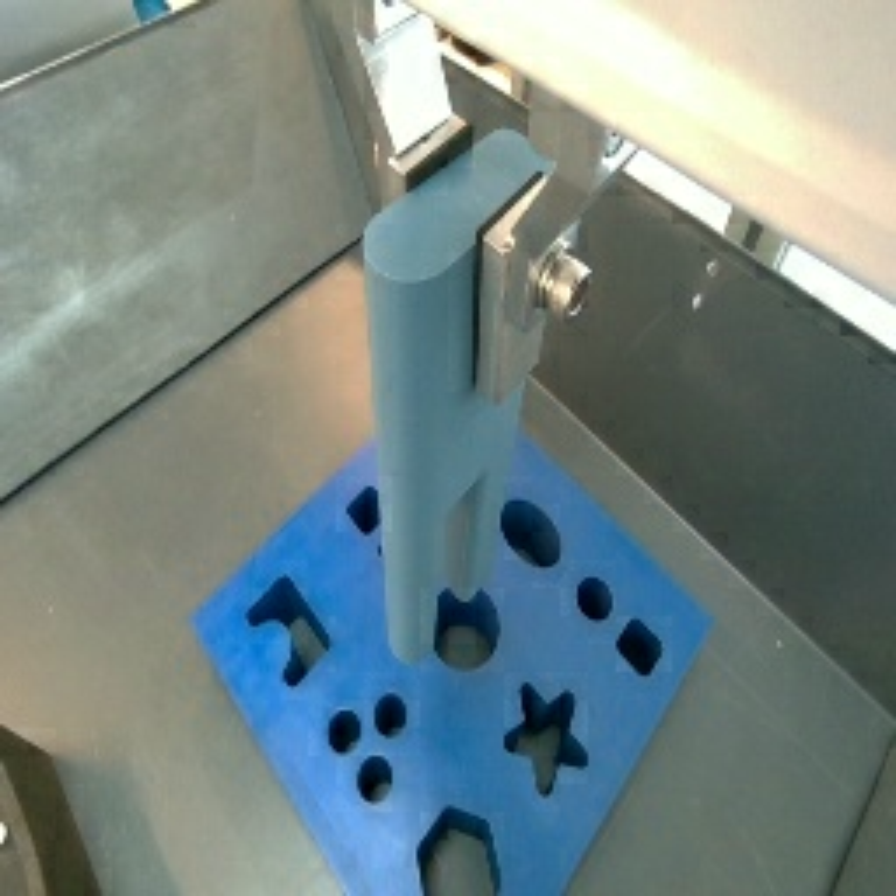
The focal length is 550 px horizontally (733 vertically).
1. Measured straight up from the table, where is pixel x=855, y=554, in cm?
6.0 centimetres
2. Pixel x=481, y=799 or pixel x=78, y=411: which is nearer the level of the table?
pixel x=78, y=411
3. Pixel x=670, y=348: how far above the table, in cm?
8.2 centimetres
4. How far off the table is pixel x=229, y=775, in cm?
0.0 centimetres
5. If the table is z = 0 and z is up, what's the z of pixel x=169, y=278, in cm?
4.6 centimetres
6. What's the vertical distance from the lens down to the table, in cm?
36.7 centimetres
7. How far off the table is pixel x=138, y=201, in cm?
8.8 centimetres
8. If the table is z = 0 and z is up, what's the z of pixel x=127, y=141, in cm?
11.5 centimetres
